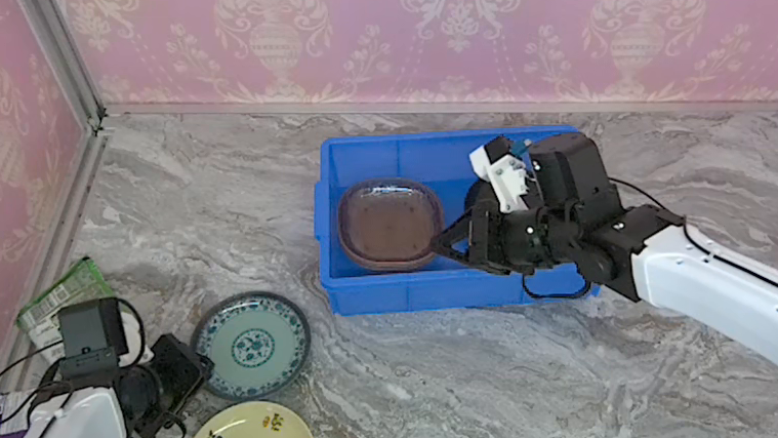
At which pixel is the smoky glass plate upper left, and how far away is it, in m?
(384, 225), 1.059 m
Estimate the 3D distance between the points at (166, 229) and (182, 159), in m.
0.131
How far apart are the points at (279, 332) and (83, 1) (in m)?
0.575
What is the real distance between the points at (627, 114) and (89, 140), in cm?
88.8
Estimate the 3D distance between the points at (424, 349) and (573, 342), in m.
0.191
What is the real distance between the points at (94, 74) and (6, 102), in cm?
20.9
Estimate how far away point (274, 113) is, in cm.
123.7
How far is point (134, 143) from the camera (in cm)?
120.4
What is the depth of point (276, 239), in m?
1.074
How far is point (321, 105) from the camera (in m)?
1.272
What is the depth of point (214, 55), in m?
1.194
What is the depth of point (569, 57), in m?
1.201
